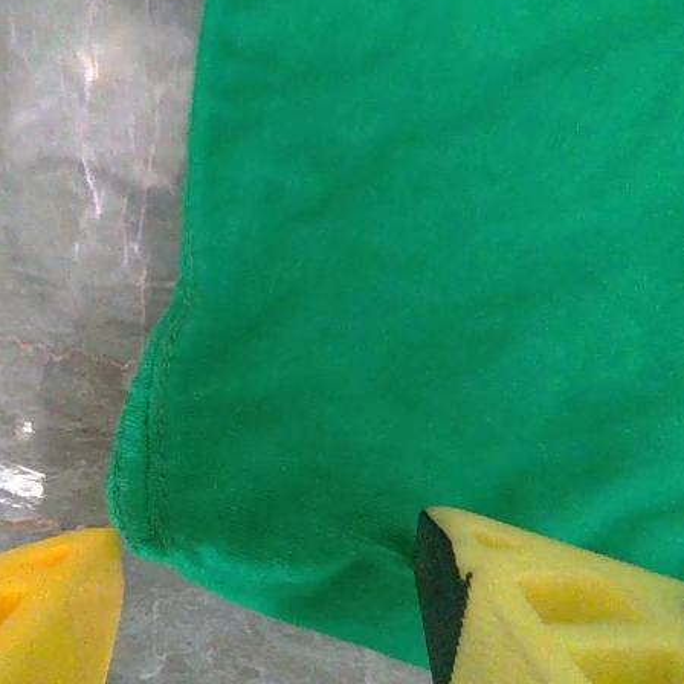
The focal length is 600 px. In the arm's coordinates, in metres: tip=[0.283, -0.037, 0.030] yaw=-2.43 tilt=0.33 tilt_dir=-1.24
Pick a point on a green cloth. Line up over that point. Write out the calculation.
Green cloth: at (466, 290)
Going straight down, the gripper lands at: (256, 493)
Gap right in the picture ≈ 0.041 m
Gap up in the picture ≈ 0.036 m
Picture right, in the arm's axes = (cos(yaw), sin(yaw)) = (cos(-2.43), sin(-2.43)) = (-0.757, -0.653)
Picture up, in the arm's axes = (-sin(yaw), cos(yaw)) = (0.653, -0.757)
Move = gap right × picture right + gap up × picture up = 0.041 × (-0.757, -0.653) + 0.036 × (0.653, -0.757) = (-0.008, -0.054) m
Goal = tip + move = (0.283, -0.037) + (-0.008, -0.054) = (0.275, -0.091) m
Distance to move = √((-0.008)² + (-0.054)²) = 0.055 m
Lined up already (within 0.02 m)? 0.055 ≥ 0.02, so no
